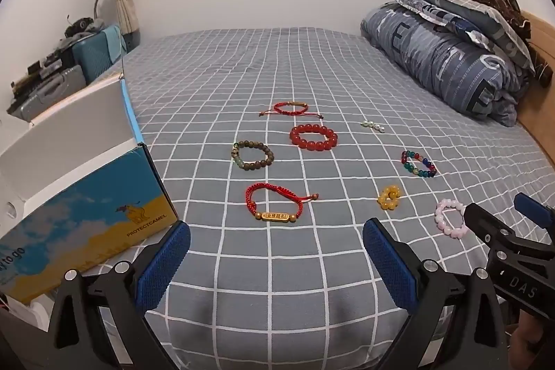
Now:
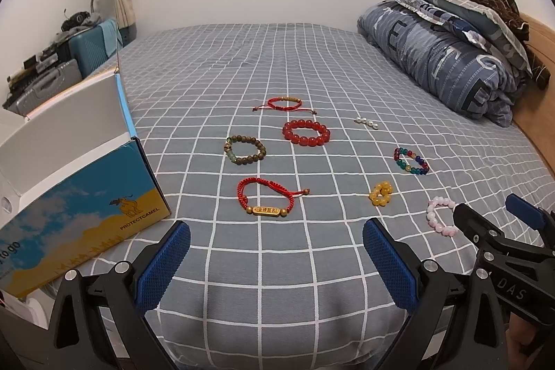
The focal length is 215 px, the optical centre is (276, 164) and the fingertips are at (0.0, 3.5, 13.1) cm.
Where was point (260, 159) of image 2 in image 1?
[268, 165]
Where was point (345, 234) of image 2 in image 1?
[355, 238]
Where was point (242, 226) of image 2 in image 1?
[251, 232]
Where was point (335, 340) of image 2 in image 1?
[344, 345]
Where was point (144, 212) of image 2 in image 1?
[151, 218]
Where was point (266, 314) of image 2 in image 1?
[275, 320]
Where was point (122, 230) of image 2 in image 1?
[129, 236]
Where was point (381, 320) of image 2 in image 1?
[390, 324]
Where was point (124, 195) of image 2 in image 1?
[130, 202]
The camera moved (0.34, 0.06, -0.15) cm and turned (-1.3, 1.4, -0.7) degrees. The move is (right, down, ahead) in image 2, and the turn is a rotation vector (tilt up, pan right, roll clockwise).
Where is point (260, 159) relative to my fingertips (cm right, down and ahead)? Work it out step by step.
Same point in image 1: (268, 165)
Lens distortion: small
Without the rotation = (268, 165) rotated by (1.3, -1.4, 0.7) degrees = (263, 160)
Disparity in x = 263 − 260 = 3 px, too small to triangulate
Depth ≈ 29.4 cm
Right of the camera = (x − centre x) × depth / focal length = (260 − 276) × 29.4 / 215 = -2.2 cm
Down from the camera = (y − centre y) × depth / focal length = (159 − 164) × 29.4 / 215 = -0.7 cm
From the fingertips = (right, down, depth) − fingertips = (-2.2, -0.7, 29.4) − (0.0, 3.5, 13.1) = (-2.2, -4.2, 16.3) cm
Between the fingers? no
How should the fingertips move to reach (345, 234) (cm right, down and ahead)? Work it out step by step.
Same point in image 1: (355, 238)
Lens distortion: small
Without the rotation = (355, 238) rotated by (1.3, -1.4, 0.7) degrees = (348, 233)
Disparity in x = 348 − 345 = 3 px, too small to triangulate
Depth ≈ 21.3 cm
Right of the camera ≈ 7.5 cm
Down from the camera ≈ 7.5 cm
From the fingertips = (right, down, depth) − fingertips = (7.5, 7.5, 21.3) − (0.0, 3.5, 13.1) = (7.5, 4.0, 8.2) cm
Between the fingers? no
